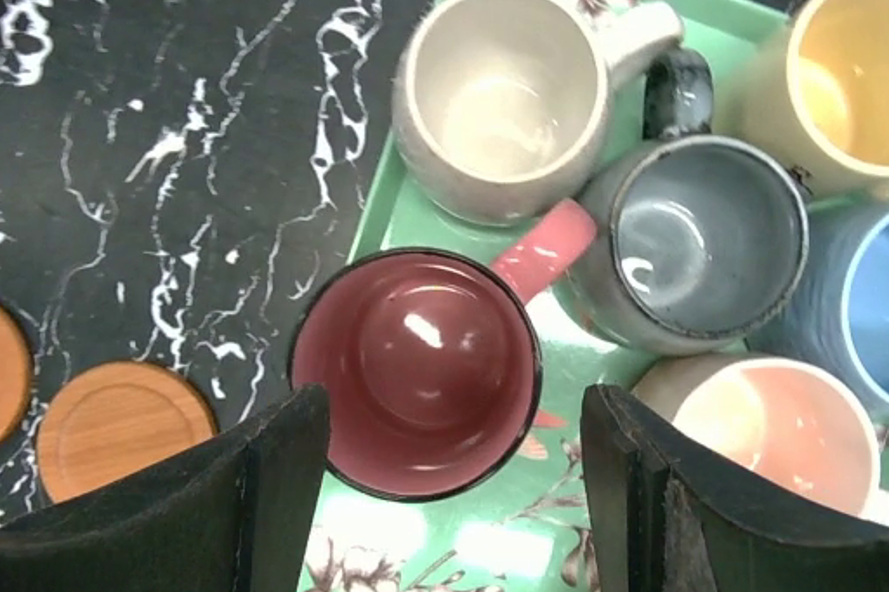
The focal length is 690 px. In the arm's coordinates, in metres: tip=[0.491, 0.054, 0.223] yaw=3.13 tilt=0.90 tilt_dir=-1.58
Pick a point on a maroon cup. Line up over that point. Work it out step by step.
Maroon cup: at (415, 374)
Where the gripper would land: (460, 368)
Error right in the image ≈ -0.017 m
Error up in the image ≈ -0.002 m
Image right, in the arm's axes = (cos(yaw), sin(yaw)) = (cos(3.13), sin(3.13)) = (-1.000, 0.012)
Image up, in the arm's axes = (-sin(yaw), cos(yaw)) = (-0.012, -1.000)
Move = error right × image right + error up × image up = -0.017 × (-1.000, 0.012) + (-0.002) × (-0.012, -1.000) = (0.017, 0.002) m
New position = tip + move = (0.491, 0.054) + (0.017, 0.002) = (0.508, 0.056) m
Distance to move = √(0.017² + 0.002²) = 0.017 m
Lined up already (within 0.02 m)? 0.017 < 0.02, so yes
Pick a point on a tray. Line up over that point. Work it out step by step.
Tray: at (388, 174)
Where the gripper would land: (460, 368)
Error right in the image ≈ -0.037 m
Error up in the image ≈ 0.091 m
Image right, in the arm's axes = (cos(yaw), sin(yaw)) = (cos(3.13), sin(3.13)) = (-1.000, 0.012)
Image up, in the arm's axes = (-sin(yaw), cos(yaw)) = (-0.012, -1.000)
Move = error right × image right + error up × image up = -0.037 × (-1.000, 0.012) + 0.091 × (-0.012, -1.000) = (0.036, -0.091) m
New position = tip + move = (0.491, 0.054) + (0.036, -0.091) = (0.527, -0.037) m
Distance to move = √(0.036² + (-0.091)²) = 0.098 m
Lined up already (within 0.02 m)? 0.098 ≥ 0.02, so no
